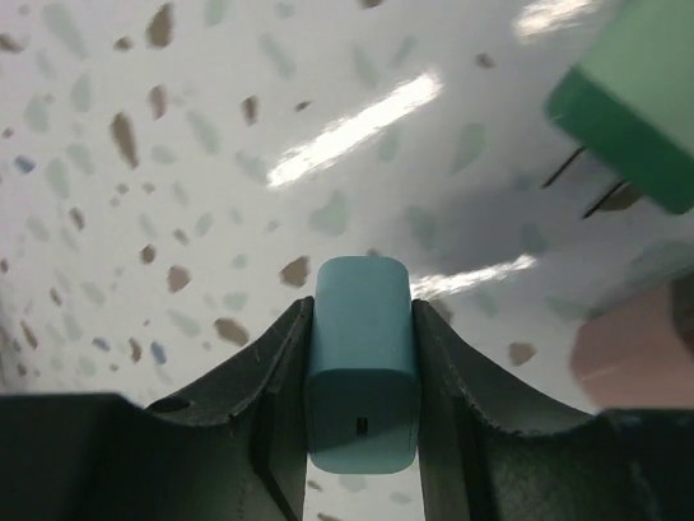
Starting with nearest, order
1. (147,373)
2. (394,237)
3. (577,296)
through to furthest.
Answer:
1. (577,296)
2. (394,237)
3. (147,373)

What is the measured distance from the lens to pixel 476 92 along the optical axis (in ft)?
0.465

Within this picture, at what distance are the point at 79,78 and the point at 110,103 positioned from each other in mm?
20

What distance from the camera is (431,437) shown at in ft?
0.366

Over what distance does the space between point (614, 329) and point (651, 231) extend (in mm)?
30

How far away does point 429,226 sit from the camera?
169 mm

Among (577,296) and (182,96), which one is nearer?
(577,296)

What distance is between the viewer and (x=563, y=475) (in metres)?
0.044

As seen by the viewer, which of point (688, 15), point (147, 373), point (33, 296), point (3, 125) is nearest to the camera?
point (688, 15)

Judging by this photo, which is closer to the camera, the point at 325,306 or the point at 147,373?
the point at 325,306

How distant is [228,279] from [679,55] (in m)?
0.191

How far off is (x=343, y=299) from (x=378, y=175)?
57 mm

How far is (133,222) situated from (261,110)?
10.8cm

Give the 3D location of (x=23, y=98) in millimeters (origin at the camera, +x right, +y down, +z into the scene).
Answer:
(-161, -81, 252)

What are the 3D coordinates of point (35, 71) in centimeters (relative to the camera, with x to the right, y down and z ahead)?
(-14.7, -8.9, 23.8)

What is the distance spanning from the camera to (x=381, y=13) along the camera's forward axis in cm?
14.6

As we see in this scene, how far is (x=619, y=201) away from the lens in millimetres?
135

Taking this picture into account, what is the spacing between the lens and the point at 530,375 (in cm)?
17.5

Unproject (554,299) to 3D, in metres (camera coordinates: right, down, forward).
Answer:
(0.067, 0.013, 0.158)

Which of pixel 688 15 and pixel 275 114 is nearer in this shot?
pixel 688 15

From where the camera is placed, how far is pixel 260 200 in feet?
0.665

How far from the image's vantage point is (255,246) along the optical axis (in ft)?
0.708

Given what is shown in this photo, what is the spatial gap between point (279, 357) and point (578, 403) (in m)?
0.120
